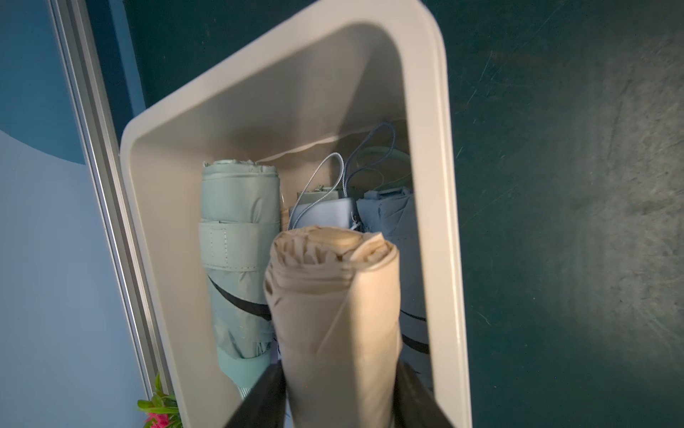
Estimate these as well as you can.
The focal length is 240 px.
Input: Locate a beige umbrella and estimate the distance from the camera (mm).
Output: (333, 314), 70 mm
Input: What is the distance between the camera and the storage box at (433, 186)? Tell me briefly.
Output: Approximately 87 mm.
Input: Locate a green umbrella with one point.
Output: (241, 230)
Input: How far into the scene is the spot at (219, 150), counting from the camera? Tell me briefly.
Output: Maybe 195 mm.
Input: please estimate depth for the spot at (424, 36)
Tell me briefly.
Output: It's 81 mm away.
